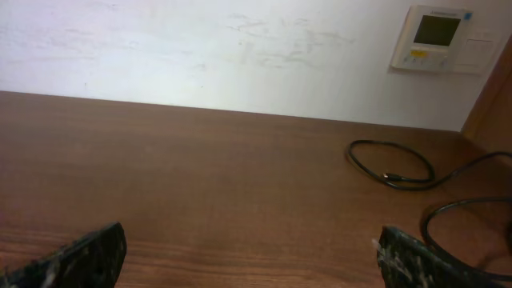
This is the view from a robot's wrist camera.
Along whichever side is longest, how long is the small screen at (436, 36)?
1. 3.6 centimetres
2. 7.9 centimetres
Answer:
2
